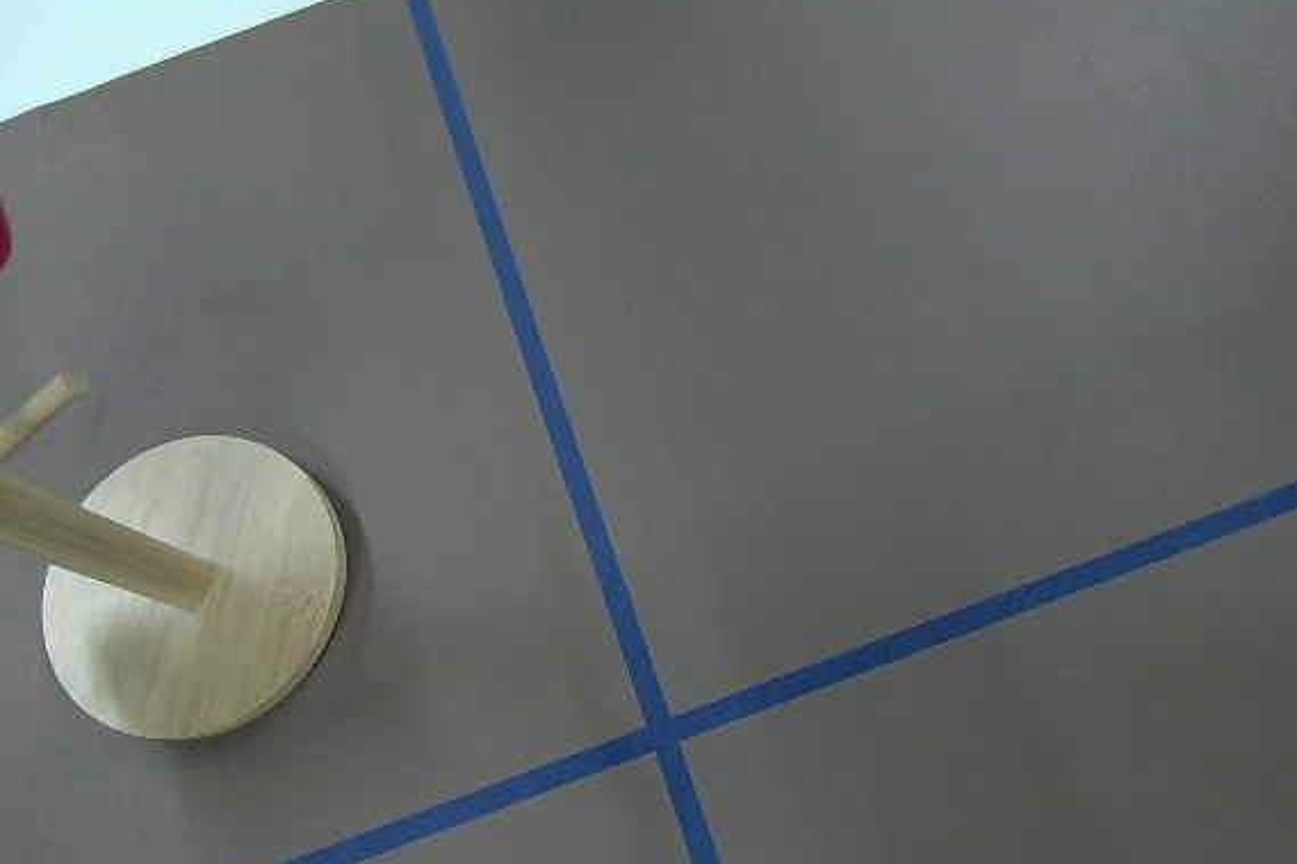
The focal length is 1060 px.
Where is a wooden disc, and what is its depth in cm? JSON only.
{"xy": [149, 666], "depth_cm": 42.8}
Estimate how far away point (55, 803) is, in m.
0.43
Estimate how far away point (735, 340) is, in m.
0.46
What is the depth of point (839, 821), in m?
0.40
